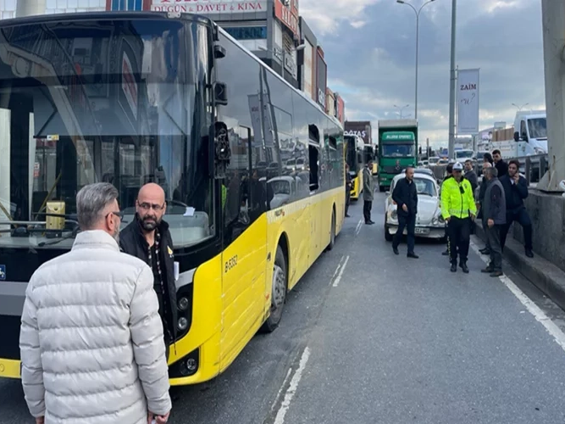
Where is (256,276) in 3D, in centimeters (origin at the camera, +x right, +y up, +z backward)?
(-27, -66, -541)

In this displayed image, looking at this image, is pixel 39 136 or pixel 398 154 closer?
pixel 39 136

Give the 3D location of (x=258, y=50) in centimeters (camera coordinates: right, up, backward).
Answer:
(-156, 1061, -3428)

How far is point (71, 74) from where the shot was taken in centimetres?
398

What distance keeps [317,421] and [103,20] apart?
3.53m

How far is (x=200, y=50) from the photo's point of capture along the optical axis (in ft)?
13.1

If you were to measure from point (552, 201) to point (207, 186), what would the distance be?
736 centimetres

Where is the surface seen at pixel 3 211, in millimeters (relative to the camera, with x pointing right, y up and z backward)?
(-2195, 3, -4144)

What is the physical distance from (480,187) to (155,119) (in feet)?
31.0

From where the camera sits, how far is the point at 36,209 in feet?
13.4

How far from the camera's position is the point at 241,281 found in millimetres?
4827

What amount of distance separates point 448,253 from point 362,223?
6.26 m

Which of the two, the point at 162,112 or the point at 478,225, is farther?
the point at 478,225

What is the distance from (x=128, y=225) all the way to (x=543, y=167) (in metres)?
14.8

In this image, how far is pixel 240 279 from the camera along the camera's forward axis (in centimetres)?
480

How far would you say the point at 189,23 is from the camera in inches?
155

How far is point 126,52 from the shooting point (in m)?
3.90

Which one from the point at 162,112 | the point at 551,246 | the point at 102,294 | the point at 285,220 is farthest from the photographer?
the point at 551,246

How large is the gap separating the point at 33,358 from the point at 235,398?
2.59 m

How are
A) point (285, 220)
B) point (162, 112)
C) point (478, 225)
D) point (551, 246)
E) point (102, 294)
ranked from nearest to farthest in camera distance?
point (102, 294)
point (162, 112)
point (285, 220)
point (551, 246)
point (478, 225)

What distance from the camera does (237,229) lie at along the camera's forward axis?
4.71 m

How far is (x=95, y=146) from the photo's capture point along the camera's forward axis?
4.01m

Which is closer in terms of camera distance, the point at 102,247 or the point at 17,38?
the point at 102,247
